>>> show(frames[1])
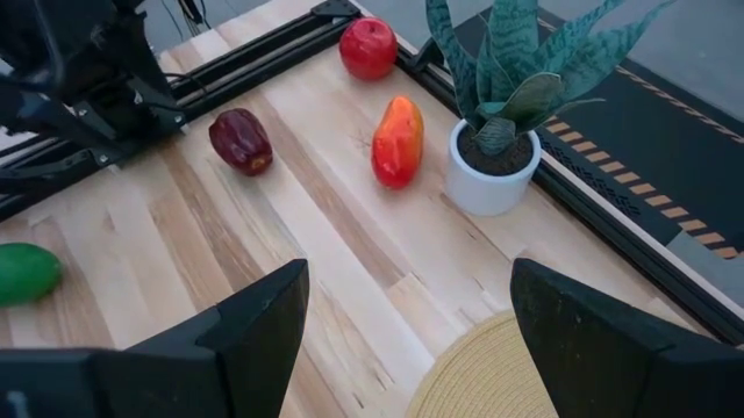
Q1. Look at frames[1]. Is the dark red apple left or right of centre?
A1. left

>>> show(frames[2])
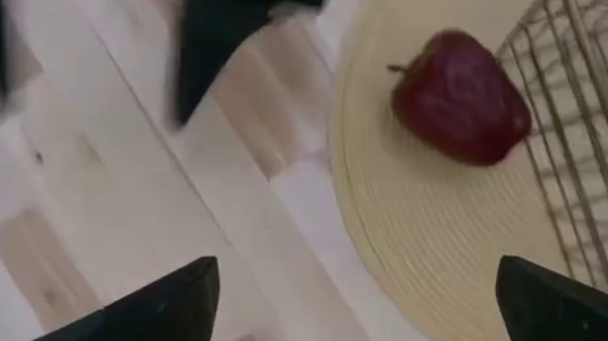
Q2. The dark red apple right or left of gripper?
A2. right

